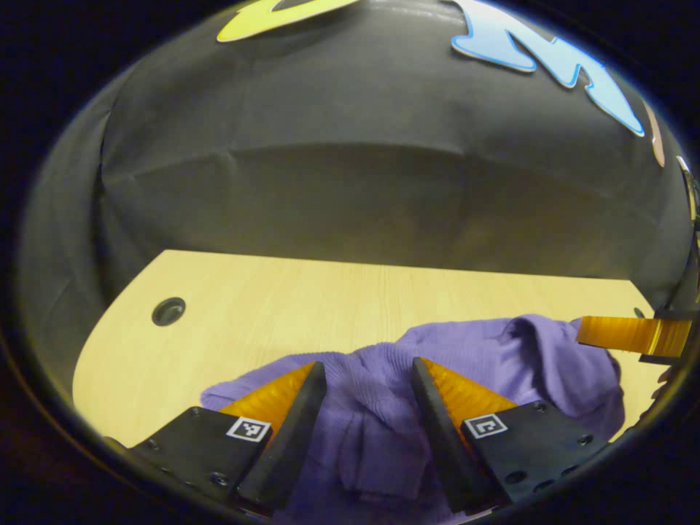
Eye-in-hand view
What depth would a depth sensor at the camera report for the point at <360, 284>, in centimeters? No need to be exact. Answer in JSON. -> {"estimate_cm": 30}
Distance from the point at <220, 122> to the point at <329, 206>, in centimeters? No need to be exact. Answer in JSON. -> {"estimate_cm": 23}
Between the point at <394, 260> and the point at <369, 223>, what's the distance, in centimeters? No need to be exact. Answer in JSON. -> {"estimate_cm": 8}
